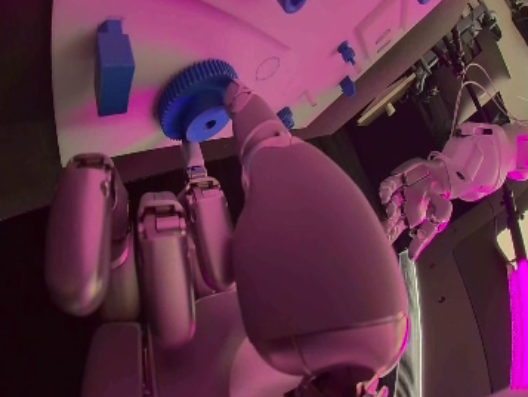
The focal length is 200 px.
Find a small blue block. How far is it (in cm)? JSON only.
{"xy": [114, 65], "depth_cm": 5.5}
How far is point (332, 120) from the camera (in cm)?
50.5
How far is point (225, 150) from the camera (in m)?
0.268
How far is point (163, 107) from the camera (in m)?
0.115
